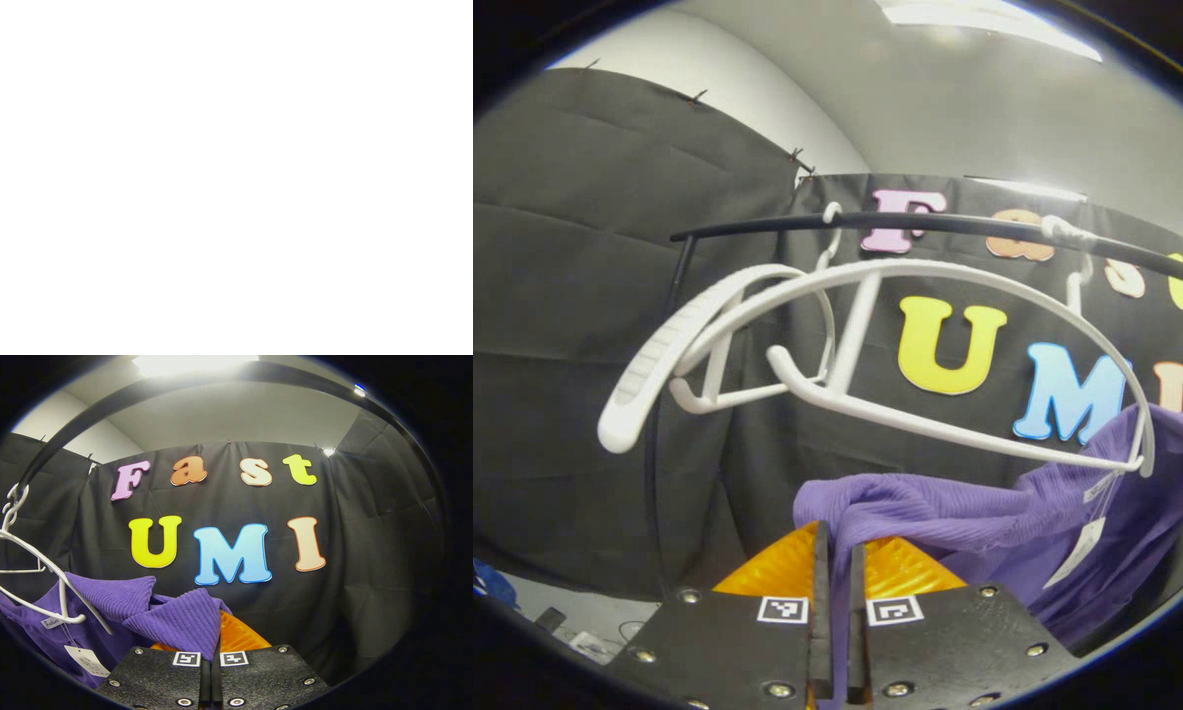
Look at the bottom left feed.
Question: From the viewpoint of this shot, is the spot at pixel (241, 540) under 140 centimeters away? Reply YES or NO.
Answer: YES

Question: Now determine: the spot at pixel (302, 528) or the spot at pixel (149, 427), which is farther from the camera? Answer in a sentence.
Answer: That's the spot at pixel (149, 427).

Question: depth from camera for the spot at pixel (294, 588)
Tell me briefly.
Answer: Somewhere near 66.0 centimeters.

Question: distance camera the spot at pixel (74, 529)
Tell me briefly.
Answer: About 68.1 centimeters from the camera.

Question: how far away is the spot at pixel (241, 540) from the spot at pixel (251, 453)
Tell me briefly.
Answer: 66.3 centimeters

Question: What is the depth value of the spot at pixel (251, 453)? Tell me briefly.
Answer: Estimated at 92.7 centimeters.

